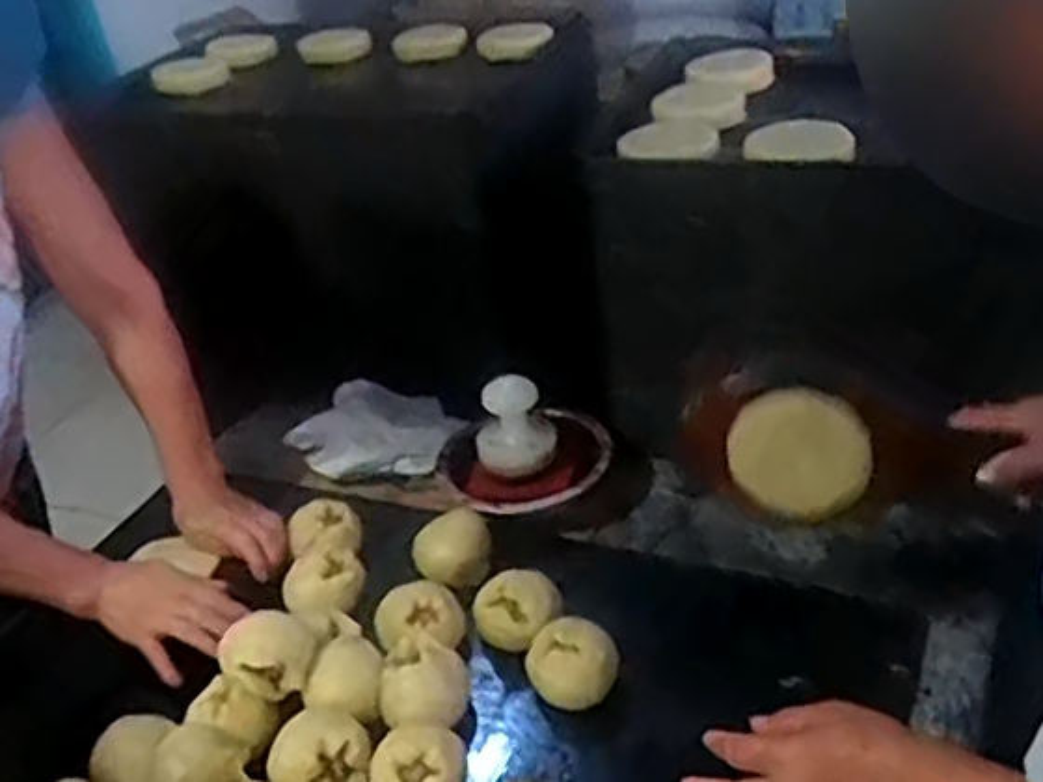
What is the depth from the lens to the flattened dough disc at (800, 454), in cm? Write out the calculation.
Opposite edges: (726, 453), (873, 453)
True span parallel to the image plane ≈ 10.9 cm
Span in pixels = 873 - 726 = 147 px
Focal length ≈ 1070 px
Depth = focal length · true span / span in pixels = 1070 · 10.9 / 147 = 79.3 cm
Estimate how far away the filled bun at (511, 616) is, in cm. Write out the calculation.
Opposite edges: (471, 610), (562, 610)
True span parallel to the image plane ≈ 8.2 cm
Span in pixels = 562 - 471 = 91 px
Depth = focal length · true span / span in pixels = 1070 · 8.2 / 91 = 96.4 cm
